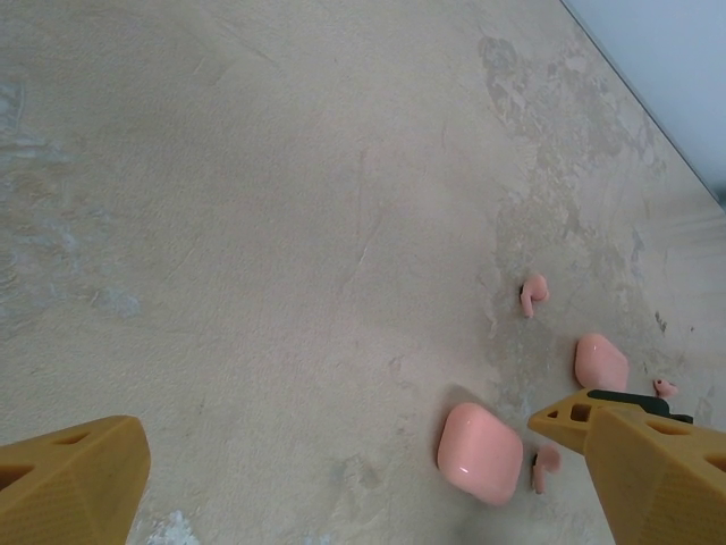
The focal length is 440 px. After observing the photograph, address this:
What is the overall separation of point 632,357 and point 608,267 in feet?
0.296

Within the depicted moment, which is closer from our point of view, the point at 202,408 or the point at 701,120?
the point at 202,408

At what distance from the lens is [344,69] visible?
24.4cm

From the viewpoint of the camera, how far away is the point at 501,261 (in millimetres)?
310

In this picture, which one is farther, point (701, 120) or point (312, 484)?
point (701, 120)

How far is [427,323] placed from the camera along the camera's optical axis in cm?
25.5

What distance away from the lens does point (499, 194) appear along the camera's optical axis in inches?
12.62

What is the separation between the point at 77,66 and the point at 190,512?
0.170 metres

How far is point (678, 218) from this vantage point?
573 millimetres

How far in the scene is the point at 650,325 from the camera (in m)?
0.461

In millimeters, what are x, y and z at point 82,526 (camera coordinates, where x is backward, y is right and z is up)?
(-73, -46, -43)

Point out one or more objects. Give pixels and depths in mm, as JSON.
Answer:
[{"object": "earbud", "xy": [545, 466], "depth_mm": 296}, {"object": "case", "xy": [479, 453], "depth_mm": 236}]

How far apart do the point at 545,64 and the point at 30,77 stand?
39.3cm

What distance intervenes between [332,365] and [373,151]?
0.120m

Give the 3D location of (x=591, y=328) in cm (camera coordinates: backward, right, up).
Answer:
(-37.8, 20.0, -5.1)

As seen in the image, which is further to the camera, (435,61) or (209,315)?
(435,61)

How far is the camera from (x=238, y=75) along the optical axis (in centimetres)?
20.3

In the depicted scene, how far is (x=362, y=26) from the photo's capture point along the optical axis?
25.9cm
